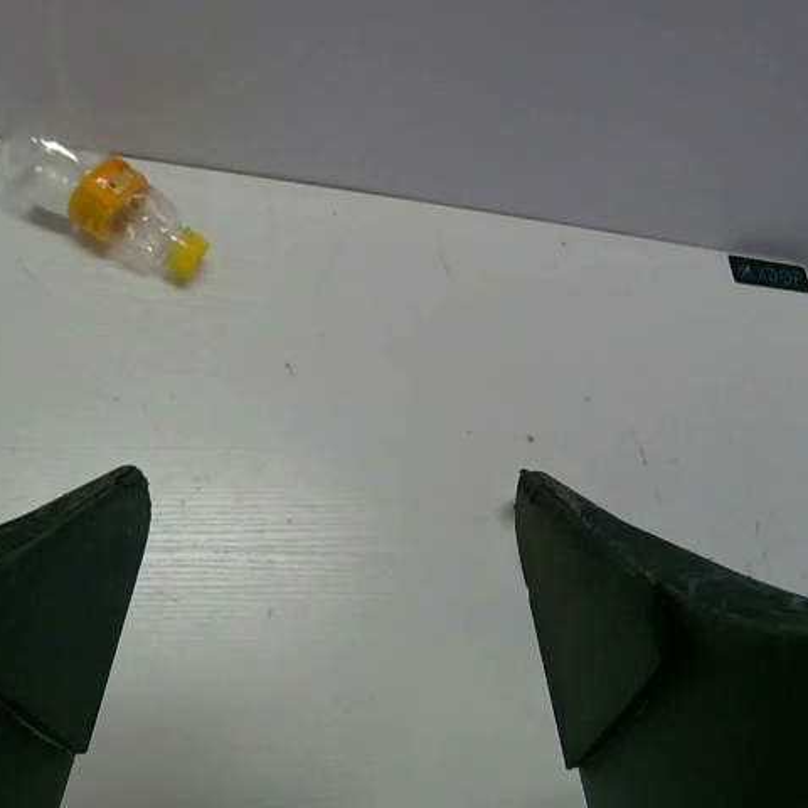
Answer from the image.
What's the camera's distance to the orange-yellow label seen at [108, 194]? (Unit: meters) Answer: 0.441 m
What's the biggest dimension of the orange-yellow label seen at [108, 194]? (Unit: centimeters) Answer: 5.3 cm
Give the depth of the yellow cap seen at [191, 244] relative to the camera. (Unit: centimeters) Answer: 46.7 cm
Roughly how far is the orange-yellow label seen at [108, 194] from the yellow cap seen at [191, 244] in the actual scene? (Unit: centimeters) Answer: 6.2 cm
